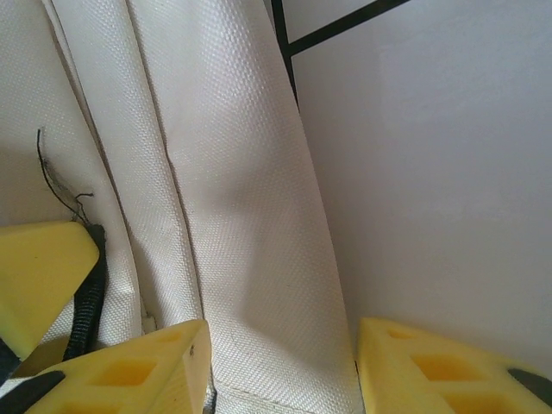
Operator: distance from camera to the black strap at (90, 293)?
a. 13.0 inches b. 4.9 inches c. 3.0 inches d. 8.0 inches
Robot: b
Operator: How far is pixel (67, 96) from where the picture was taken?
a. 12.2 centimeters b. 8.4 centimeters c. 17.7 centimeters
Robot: a
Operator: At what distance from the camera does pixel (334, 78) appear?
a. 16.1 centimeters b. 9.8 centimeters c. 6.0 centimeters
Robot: b
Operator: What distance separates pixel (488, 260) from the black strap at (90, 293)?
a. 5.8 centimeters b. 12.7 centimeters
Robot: b
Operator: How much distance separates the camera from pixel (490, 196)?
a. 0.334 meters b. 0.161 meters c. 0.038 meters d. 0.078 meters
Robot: d
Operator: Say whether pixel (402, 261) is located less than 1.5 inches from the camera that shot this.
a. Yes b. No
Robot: b
